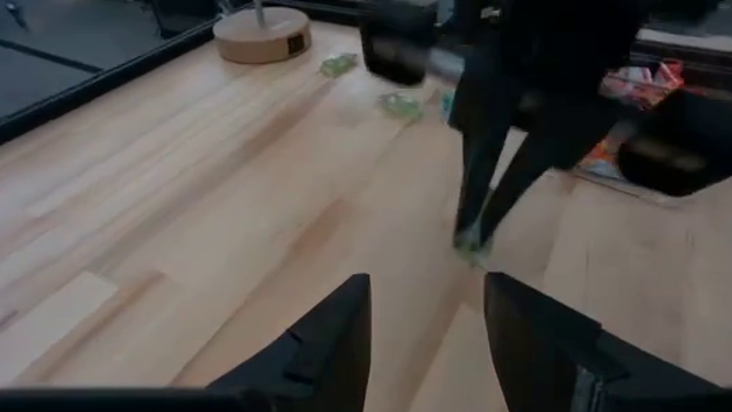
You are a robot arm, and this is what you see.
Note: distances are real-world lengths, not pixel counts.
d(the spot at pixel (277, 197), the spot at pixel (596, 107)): 28 centimeters
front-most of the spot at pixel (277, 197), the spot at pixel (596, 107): the spot at pixel (596, 107)
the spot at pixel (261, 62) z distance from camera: 62 centimeters
